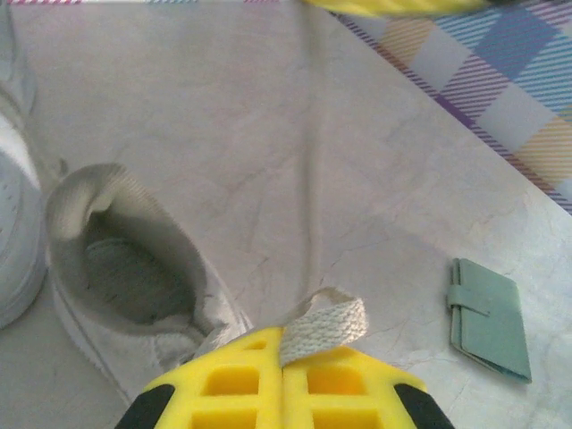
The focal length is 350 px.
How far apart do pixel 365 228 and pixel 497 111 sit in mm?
433

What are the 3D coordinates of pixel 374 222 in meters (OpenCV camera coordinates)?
(0.103, 0.008, 0.384)

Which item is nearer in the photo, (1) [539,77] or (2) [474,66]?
(1) [539,77]

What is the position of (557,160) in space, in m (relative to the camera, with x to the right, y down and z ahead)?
(0.462, -0.092, 0.580)

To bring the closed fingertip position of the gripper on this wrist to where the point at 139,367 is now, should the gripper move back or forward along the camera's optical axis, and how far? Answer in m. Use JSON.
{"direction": "forward", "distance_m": 0.060}

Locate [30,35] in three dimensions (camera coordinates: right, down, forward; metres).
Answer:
(-0.278, -0.200, 0.386)

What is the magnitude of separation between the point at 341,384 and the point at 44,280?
0.244 meters

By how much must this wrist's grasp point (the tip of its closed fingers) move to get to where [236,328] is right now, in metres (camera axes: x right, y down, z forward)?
(-0.022, 0.018, 0.073)

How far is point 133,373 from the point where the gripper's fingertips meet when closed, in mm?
97

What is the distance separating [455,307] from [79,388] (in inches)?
12.41

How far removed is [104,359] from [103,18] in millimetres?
455

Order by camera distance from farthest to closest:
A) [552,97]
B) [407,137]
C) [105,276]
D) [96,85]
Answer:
[552,97] > [407,137] > [96,85] > [105,276]

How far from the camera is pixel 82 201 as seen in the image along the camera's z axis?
170 millimetres

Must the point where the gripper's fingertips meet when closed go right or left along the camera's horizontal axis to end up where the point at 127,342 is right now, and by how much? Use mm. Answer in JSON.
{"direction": "left", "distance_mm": 68}

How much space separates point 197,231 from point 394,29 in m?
0.632

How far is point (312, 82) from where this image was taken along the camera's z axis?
519 millimetres

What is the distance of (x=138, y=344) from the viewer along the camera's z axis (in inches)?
5.94

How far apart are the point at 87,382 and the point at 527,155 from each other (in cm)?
71.0

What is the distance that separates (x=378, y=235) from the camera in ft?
1.227

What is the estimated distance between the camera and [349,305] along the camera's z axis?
0.236 ft

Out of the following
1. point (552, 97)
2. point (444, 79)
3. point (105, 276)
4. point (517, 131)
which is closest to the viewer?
point (105, 276)

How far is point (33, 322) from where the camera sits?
8.88 inches

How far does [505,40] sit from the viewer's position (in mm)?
576

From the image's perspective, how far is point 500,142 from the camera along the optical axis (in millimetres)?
634

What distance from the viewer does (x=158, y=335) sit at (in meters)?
0.150

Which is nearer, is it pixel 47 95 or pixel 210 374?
pixel 210 374

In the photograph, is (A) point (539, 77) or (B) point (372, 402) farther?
(A) point (539, 77)
